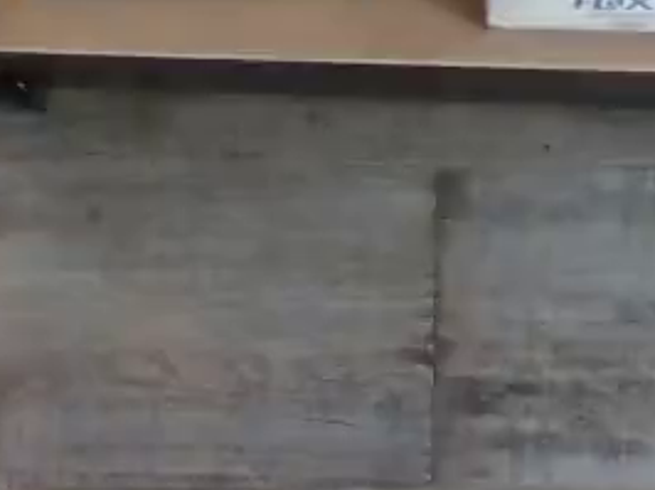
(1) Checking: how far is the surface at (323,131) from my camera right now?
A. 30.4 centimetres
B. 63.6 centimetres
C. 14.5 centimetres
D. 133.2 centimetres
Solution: B. 63.6 centimetres
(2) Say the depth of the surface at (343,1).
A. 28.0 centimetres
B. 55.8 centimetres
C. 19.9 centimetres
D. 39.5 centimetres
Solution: B. 55.8 centimetres
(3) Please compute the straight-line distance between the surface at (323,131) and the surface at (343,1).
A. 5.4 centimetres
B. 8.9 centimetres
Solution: B. 8.9 centimetres
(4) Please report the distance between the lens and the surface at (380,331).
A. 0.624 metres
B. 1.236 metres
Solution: A. 0.624 metres
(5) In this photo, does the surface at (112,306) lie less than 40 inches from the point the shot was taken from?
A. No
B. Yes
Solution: B. Yes
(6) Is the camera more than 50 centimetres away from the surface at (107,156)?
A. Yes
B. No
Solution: A. Yes
